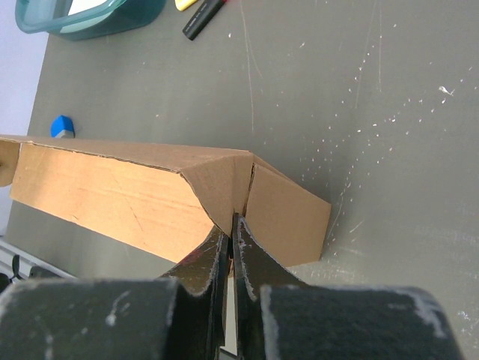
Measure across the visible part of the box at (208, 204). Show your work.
Physical size ≈ 30.8 cm
Edge pixels: (11, 193), (329, 212)
Size in pixels = √((329 − 11)² + (212 − 193)²) = 319 px
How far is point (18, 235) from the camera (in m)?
0.620
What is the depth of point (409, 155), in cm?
27.7
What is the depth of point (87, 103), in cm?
55.5
